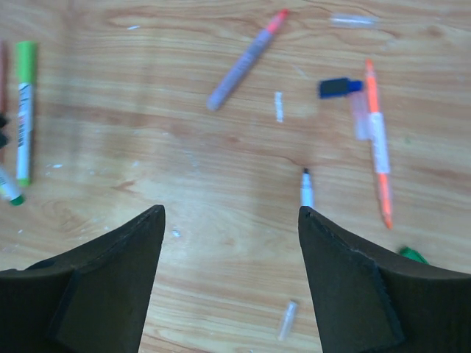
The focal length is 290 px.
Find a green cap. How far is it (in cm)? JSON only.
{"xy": [26, 49], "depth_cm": 27.3}
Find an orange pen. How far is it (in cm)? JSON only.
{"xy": [377, 120], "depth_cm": 22.6}
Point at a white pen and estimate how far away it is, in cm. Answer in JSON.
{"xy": [306, 185], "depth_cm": 23.6}
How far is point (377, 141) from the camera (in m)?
0.226
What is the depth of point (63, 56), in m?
0.277
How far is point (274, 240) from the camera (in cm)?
24.7
